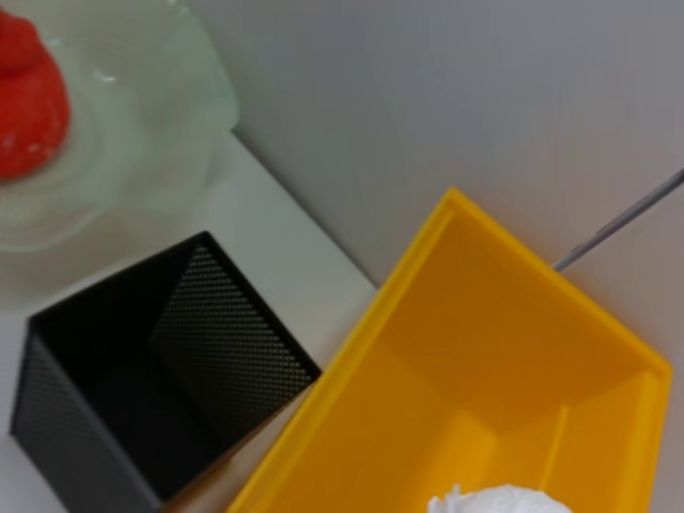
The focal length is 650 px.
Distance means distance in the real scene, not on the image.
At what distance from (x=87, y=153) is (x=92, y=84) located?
0.172 ft

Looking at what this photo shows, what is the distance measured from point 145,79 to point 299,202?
0.120 metres

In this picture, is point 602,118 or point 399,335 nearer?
point 602,118

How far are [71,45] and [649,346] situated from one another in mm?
370

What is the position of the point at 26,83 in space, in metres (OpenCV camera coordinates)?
(-0.157, -0.085, 0.318)

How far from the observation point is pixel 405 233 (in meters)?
0.381

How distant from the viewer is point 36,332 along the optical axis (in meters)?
0.201

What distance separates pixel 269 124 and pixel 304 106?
0.034 metres

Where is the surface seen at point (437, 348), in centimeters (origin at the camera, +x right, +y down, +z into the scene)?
(5.2, 5.3, 37.9)

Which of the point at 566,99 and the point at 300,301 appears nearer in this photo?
the point at 566,99

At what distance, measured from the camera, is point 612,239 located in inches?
11.76

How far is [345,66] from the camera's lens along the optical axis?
35.6 cm

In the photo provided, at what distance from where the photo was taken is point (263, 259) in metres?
0.393

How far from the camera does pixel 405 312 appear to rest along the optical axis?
36.8 centimetres

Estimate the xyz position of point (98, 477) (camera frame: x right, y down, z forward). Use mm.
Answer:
(-83, 73, 217)

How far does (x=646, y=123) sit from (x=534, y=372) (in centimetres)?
14.6

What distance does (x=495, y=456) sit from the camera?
379mm

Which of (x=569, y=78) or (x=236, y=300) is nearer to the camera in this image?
(x=236, y=300)

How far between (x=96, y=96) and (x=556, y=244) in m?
0.280

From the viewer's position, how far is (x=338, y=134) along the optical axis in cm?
38.0

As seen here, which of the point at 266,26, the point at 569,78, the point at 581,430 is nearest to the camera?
the point at 569,78

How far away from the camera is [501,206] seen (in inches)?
13.02

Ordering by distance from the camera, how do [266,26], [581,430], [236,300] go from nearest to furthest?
[236,300] < [581,430] < [266,26]
